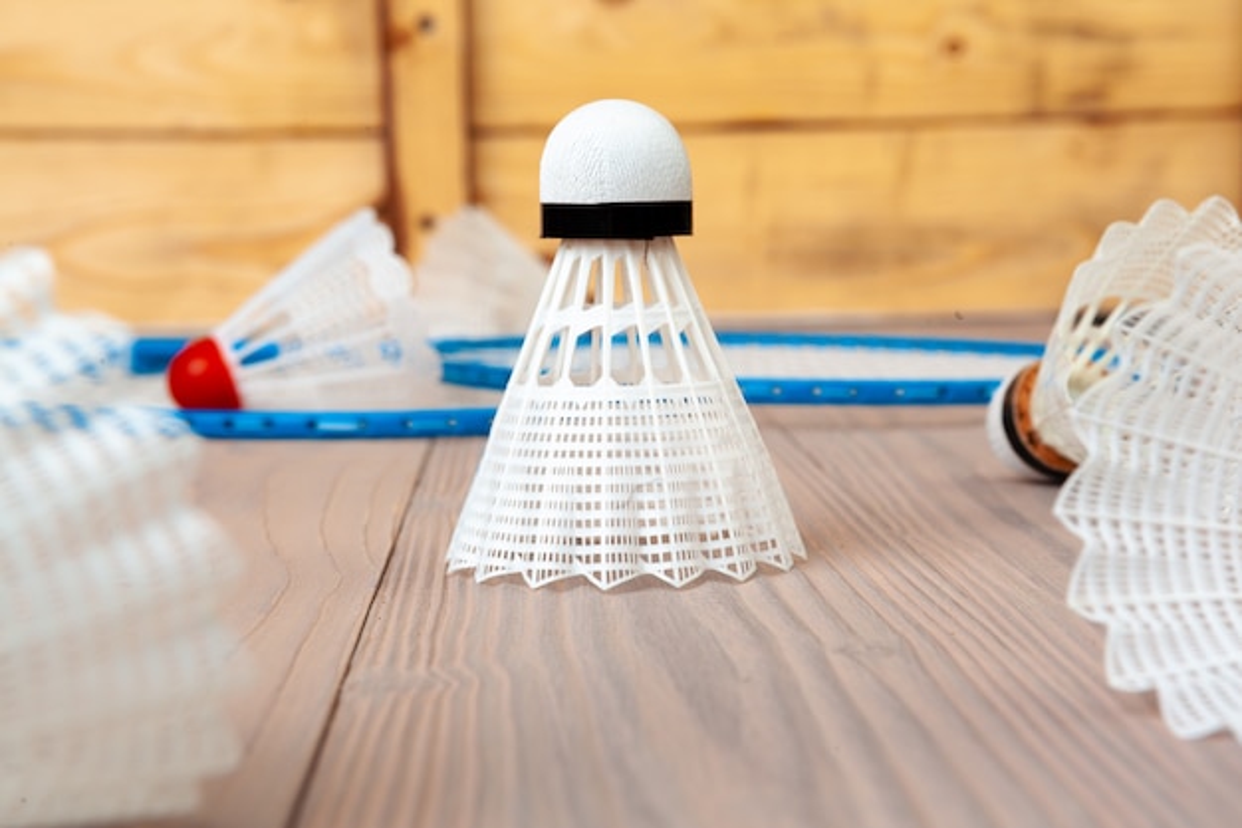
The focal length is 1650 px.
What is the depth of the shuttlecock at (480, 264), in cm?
57.9
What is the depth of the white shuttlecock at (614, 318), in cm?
28.1
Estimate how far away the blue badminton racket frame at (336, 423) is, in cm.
43.9
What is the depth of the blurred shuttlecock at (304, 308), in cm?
45.9
